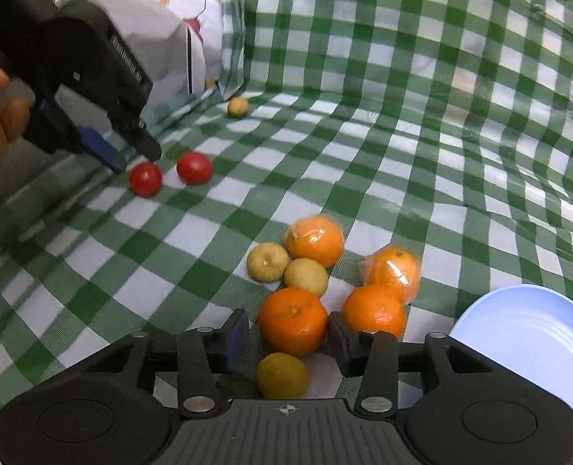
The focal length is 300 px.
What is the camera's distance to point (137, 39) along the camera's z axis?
26.1 cm

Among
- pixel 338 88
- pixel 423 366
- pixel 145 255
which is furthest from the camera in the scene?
pixel 338 88

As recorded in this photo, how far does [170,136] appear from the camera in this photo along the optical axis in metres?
0.33

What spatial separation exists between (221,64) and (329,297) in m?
0.38

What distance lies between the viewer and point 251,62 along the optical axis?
42.5 cm

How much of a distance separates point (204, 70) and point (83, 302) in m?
0.35

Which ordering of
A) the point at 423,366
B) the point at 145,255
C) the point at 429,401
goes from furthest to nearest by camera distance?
1. the point at 145,255
2. the point at 423,366
3. the point at 429,401

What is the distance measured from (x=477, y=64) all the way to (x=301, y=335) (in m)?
0.41

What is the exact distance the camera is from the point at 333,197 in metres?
0.26

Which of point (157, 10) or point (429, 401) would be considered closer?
point (429, 401)

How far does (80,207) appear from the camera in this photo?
0.24 meters

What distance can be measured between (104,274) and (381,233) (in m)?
0.21

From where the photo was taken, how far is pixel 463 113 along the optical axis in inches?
13.62

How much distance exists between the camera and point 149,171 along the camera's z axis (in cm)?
24.1

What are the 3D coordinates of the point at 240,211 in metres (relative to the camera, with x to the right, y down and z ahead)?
(-0.037, -0.017, 0.240)

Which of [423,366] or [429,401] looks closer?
[429,401]

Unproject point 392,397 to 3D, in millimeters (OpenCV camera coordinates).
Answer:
(24, 37, 57)

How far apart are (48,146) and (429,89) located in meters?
0.45

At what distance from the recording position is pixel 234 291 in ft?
0.62

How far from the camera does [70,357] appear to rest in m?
0.14

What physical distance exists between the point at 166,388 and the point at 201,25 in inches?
17.30

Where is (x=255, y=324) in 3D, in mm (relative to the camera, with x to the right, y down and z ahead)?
(-18, 54, 171)

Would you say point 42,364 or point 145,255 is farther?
point 145,255
